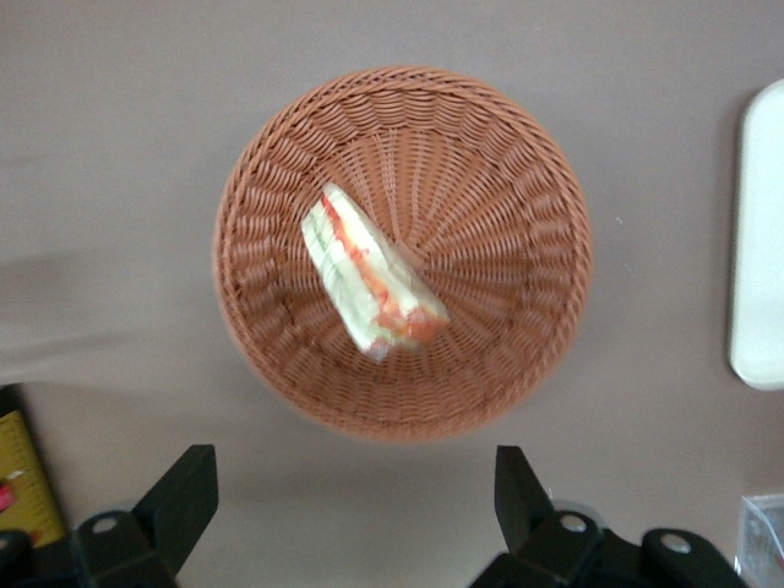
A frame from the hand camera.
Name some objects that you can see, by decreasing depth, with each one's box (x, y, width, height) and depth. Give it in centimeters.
1. white plastic tray: [729, 80, 55, 311]; 43.9 cm
2. brown wicker basket: [214, 67, 378, 374]; 39.8 cm
3. wrapped sandwich: [301, 184, 147, 176]; 30.5 cm

